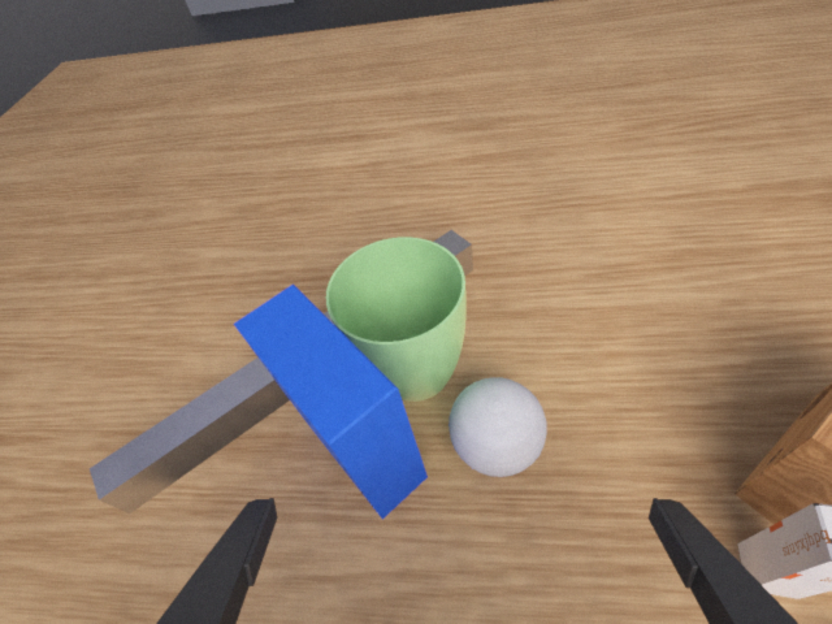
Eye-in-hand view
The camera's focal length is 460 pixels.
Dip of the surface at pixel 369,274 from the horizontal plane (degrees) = 87
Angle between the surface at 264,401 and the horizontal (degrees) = 90
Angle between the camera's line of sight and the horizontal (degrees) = 51
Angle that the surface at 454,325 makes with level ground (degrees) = 89
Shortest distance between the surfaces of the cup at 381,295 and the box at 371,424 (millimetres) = 4
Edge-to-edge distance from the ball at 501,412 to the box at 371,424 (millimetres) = 15
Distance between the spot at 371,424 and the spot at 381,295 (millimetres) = 102
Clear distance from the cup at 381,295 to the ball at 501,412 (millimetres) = 12
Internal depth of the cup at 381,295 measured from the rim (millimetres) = 64
